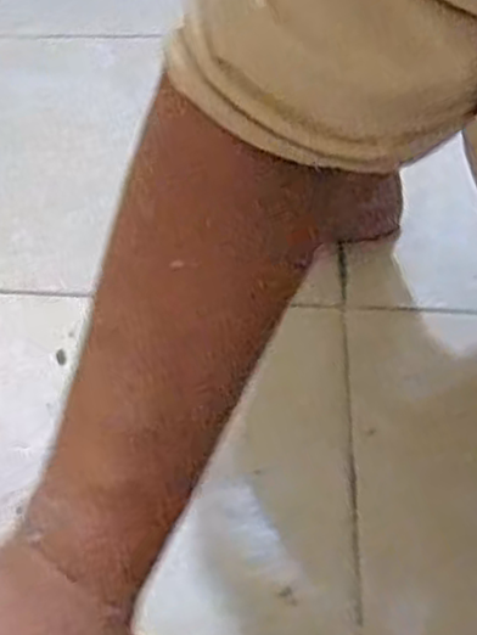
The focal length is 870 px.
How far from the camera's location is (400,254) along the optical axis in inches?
27.27

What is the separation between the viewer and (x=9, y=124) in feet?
2.76

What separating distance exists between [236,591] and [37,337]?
0.23 meters

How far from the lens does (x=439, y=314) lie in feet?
2.15

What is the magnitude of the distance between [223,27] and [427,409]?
0.36 metres

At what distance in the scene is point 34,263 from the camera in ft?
2.26

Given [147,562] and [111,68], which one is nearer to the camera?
[147,562]

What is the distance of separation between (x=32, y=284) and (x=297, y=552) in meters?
0.29

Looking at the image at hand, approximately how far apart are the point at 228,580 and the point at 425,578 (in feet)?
0.36

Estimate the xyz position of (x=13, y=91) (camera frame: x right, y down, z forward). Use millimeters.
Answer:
(-239, -239, 884)

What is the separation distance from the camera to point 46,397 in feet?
1.96

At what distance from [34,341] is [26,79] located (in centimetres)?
39.6

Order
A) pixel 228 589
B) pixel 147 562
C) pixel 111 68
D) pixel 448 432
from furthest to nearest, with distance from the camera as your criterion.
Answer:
1. pixel 111 68
2. pixel 448 432
3. pixel 228 589
4. pixel 147 562

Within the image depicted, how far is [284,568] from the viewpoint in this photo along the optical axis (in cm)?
51.6

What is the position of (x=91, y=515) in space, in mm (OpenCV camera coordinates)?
(-58, 75, 348)

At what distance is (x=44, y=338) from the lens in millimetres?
632

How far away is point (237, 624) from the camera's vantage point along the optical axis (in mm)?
495

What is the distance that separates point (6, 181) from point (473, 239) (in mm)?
408

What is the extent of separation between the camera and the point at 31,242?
2.328ft

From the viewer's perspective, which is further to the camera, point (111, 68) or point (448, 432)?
point (111, 68)

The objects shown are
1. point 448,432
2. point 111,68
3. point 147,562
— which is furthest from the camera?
point 111,68

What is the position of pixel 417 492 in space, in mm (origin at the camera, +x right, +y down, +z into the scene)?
(106, 102, 558)

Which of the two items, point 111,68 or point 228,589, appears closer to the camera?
point 228,589
